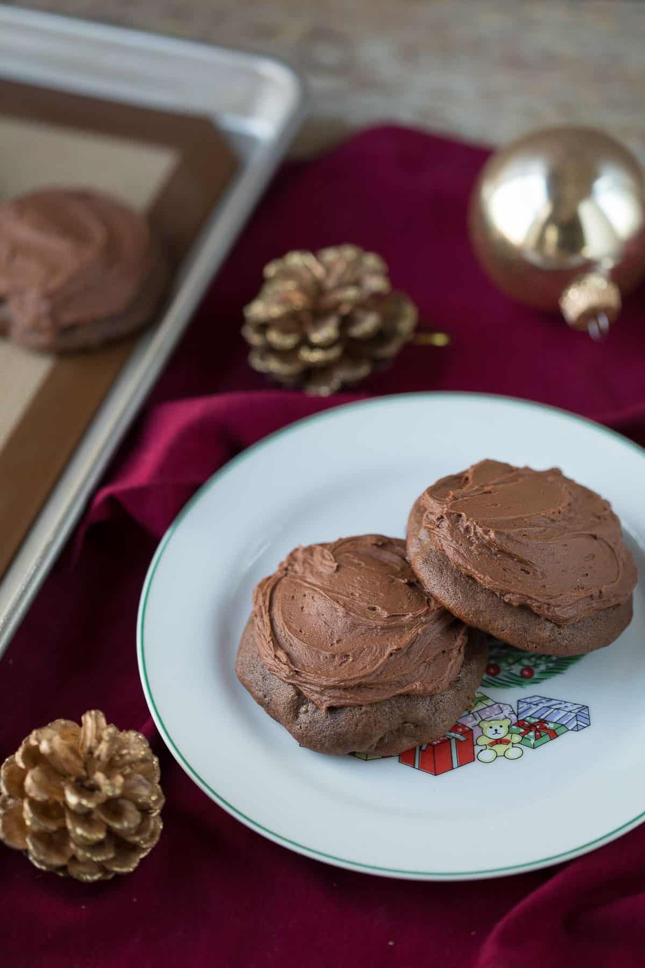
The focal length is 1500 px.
distance from camera to the ornament cap seen at 591,303	54.1 cm
the spot at pixel 400,222 distance from the ornament cap seen at 591,303	12.9 cm
the spot at pixel 571,208 distance to camera	53.8 cm
estimated depth of the spot at pixel 460,687	42.8 cm
3D dist the spot at pixel 93,447 to the spot at pixel 571,208	19.0 cm
deeper of the spot at pixel 400,222 and the spot at pixel 93,447	the spot at pixel 400,222
